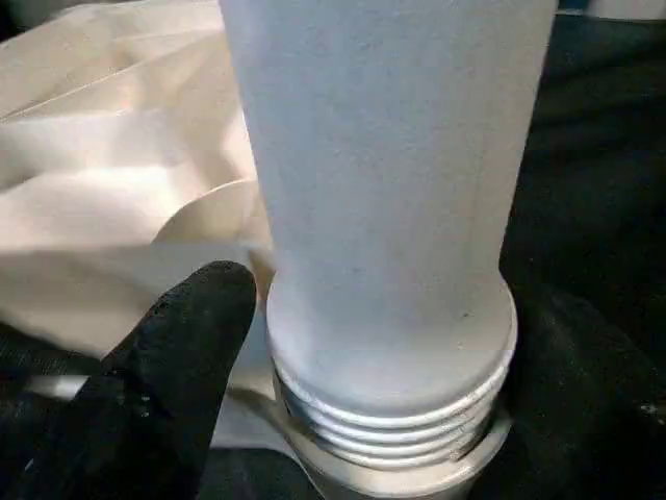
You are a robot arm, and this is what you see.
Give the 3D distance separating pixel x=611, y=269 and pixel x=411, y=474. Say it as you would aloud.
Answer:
seventeen centimetres
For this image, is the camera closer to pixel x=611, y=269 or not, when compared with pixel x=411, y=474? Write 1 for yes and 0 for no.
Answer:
0
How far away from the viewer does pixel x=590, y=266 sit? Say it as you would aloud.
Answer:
nineteen centimetres
